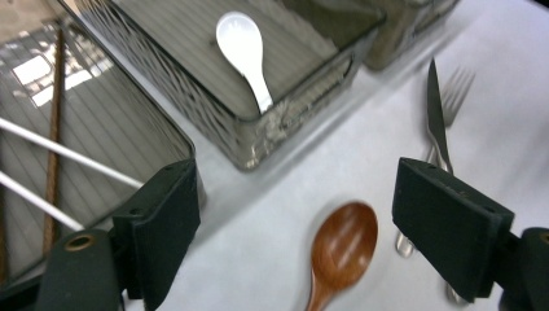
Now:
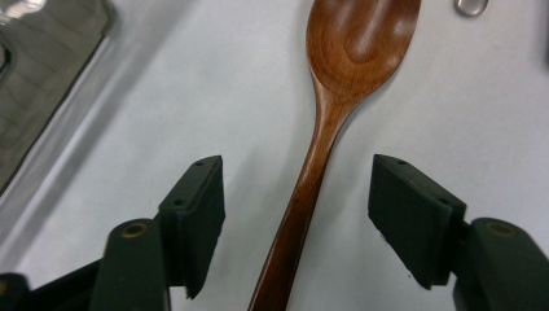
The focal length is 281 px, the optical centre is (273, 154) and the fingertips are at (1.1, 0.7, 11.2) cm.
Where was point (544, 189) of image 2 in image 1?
out of view
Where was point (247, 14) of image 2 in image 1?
[280, 219]
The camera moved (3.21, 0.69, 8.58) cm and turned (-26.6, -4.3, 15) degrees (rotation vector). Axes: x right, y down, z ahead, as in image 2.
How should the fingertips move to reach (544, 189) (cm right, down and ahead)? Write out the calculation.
In image 1: out of view, so can't triangulate
Depth: about 11.8 cm
Right of the camera = (x - centre x) * depth / focal length = (544 - 273) * 11.8 / 281 = 11.4 cm
Down from the camera = (y - centre y) * depth / focal length = (189 - 154) * 11.8 / 281 = 1.5 cm
From the fingertips = (right, down, depth) - fingertips = (11.4, 1.5, 11.8) - (1.1, 0.7, 11.2) = (10.3, 0.8, 0.6) cm
Between the fingers? no
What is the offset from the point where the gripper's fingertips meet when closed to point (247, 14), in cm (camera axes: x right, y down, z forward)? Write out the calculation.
In image 1: (280, 219)
Lens distortion: small
Corrected for the turn = (280, 219) rotated by (26.6, 4.3, -15) degrees = (301, 81)
Disparity in y = 81 - 14 = 67 px
Pixels from centre = 81 - 154 = -73 px
Depth = (focal length * move down - pixels from centre * move ahead) / disparity = (281 * 0.69 - (-73) * 8.58) / 67 = (193.89 - (-626.34)) / 67 = 820.23 / 67 = 12.2 cm
Right of the camera = (x - centre x) * depth / focal length = (247 - 273) * 12.2 / 281 = -1.1 cm
Down from the camera = (y - centre y) * depth / focal length = (14 - 154) * 12.2 / 281 = -6.1 cm
From the fingertips = (right, down, depth) - fingertips = (-1.1, -6.1, 12.2) - (1.1, 0.7, 11.2) = (-2.2, -6.8, 1.0) cm
Between the fingers? no
